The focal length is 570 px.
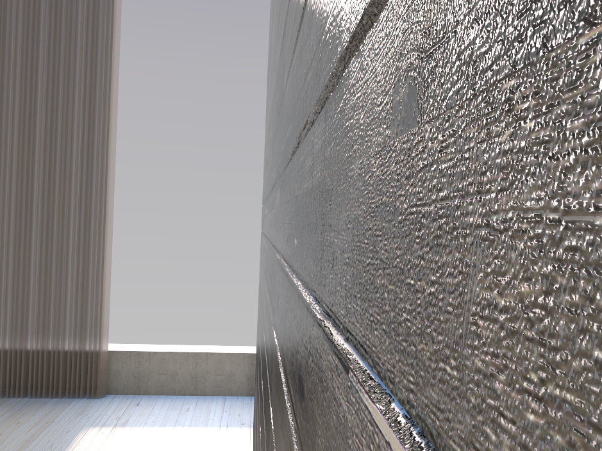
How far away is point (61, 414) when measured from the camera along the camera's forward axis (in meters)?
3.00

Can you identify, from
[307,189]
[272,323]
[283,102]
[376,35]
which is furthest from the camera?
[272,323]

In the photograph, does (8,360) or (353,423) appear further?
(8,360)

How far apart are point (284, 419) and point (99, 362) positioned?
299 cm

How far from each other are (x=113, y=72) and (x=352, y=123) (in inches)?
131

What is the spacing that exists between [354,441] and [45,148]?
11.2ft

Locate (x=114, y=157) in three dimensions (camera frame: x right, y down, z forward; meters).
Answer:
(-1.08, -0.40, 3.31)

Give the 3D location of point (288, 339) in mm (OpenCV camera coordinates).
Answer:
(-12, 115, 569)

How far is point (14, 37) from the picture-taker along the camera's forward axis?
127 inches

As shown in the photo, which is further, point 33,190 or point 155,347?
point 155,347

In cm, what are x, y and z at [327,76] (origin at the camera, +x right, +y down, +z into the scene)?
(2, -9, 34)

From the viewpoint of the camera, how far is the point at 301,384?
1.37ft

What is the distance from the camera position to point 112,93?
328cm

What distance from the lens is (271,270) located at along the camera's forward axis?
3.76 feet

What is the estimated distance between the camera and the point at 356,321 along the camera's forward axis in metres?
0.21

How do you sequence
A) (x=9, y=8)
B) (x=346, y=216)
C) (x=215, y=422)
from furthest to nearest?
(x=9, y=8), (x=215, y=422), (x=346, y=216)

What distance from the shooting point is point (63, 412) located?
3.04 meters

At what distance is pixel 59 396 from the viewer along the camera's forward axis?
3256 mm

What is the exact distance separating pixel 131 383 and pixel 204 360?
443 millimetres

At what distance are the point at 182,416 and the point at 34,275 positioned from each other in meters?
1.16

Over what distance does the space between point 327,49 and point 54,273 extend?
326 cm

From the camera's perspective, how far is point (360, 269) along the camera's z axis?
0.69 feet

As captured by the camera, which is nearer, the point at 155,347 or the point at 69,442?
the point at 69,442
